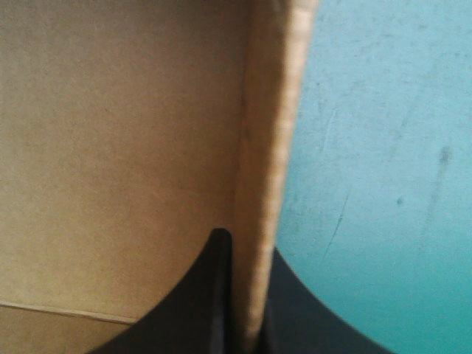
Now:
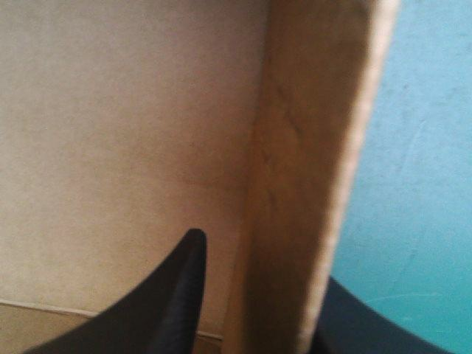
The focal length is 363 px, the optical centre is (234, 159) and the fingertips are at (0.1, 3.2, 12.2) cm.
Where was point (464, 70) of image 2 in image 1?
[361, 67]
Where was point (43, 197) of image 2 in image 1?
[48, 206]
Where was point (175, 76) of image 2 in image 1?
[166, 87]
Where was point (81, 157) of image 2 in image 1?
[81, 168]
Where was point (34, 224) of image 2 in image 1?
[40, 232]
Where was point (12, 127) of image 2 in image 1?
[17, 142]
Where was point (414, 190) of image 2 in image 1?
[334, 165]
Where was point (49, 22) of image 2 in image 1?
[46, 41]
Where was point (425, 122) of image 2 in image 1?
[336, 110]
